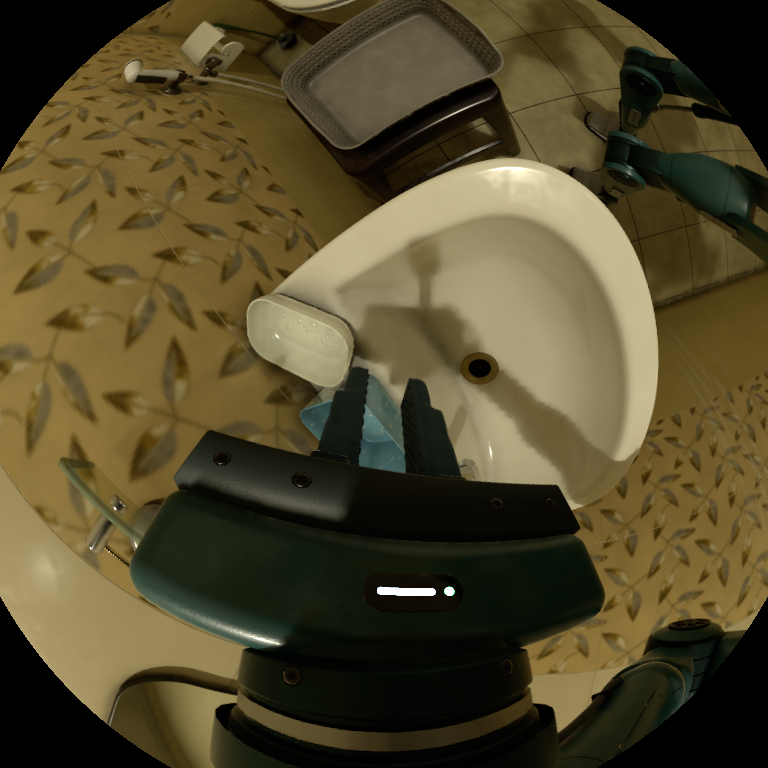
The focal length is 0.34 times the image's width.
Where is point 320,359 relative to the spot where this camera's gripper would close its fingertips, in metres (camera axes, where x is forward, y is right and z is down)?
(0.165, -0.079, -0.032)

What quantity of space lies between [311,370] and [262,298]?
105 mm

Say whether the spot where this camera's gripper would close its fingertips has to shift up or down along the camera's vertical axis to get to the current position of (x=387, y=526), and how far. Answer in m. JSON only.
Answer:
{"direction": "down", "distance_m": 0.028}

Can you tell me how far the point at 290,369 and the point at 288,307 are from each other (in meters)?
0.085

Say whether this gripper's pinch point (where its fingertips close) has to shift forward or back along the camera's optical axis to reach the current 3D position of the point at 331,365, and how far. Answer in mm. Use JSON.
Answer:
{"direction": "forward", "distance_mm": 163}

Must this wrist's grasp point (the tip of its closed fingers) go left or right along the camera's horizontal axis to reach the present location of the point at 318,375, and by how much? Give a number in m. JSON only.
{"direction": "left", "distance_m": 0.079}

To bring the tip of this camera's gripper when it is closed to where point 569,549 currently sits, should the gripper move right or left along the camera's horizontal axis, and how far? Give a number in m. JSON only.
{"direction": "right", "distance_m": 0.048}

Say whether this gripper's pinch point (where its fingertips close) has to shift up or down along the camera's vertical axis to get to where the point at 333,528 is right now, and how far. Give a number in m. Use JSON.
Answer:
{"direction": "down", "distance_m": 0.028}

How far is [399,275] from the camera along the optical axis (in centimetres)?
29.5

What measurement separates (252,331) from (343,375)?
0.423 ft

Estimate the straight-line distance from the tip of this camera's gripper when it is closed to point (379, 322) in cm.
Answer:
18.8

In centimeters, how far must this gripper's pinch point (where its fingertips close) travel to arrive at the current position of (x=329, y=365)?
17.8

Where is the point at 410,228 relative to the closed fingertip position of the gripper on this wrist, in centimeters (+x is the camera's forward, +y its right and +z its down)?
(4.3, 2.1, -13.3)

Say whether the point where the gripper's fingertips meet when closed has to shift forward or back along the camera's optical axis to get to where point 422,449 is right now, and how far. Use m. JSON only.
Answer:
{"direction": "back", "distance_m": 0.056}

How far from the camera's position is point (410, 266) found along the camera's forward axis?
0.904 ft

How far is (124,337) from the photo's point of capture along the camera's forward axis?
169mm

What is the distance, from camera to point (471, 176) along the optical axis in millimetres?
152

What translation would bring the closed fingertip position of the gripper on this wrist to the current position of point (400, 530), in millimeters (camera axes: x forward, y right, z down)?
(-102, 3, 29)

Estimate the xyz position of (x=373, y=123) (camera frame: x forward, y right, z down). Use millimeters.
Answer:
(345, -21, -520)

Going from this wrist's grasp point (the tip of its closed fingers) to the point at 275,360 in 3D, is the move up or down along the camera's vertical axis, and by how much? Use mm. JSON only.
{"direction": "up", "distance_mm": 31}
